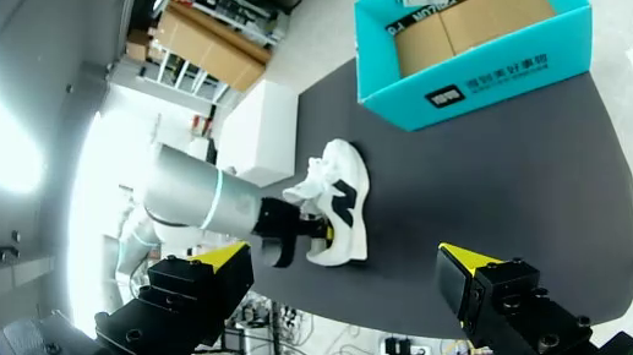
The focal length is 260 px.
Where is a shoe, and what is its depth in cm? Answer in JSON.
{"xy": [334, 189], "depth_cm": 53.3}
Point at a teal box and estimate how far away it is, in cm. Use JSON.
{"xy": [546, 52], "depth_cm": 26.4}
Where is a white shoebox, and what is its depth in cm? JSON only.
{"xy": [261, 127], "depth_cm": 74.3}
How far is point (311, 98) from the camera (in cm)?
83.5
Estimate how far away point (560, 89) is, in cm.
31.5
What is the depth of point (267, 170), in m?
0.749
